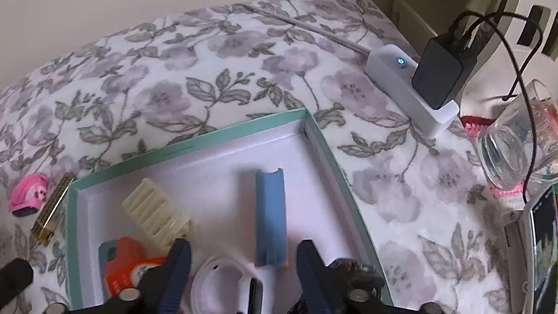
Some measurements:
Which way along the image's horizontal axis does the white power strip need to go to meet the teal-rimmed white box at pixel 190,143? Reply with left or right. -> Left.
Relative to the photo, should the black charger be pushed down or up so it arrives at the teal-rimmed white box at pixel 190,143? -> Down.
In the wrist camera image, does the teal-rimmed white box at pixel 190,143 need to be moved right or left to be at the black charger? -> Right.
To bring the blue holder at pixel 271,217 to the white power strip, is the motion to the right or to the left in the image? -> Right.
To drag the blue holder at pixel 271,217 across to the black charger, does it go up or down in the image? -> Up.
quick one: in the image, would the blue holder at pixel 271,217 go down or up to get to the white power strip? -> Up.
